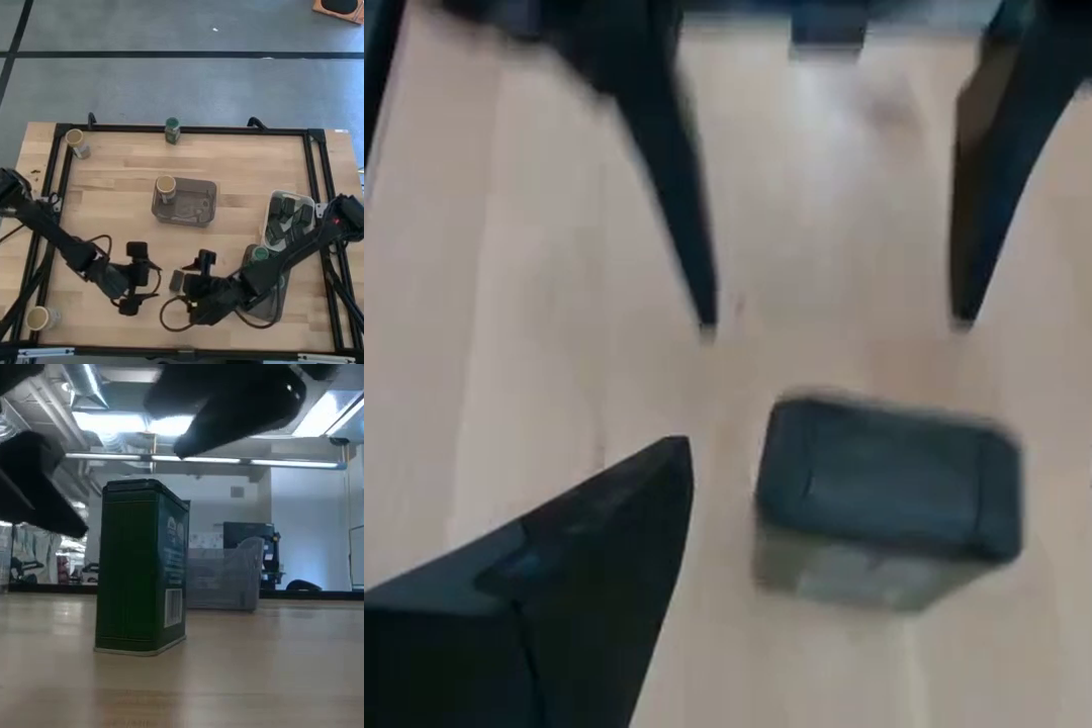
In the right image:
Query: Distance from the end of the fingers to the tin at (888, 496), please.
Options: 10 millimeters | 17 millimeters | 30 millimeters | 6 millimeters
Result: 30 millimeters
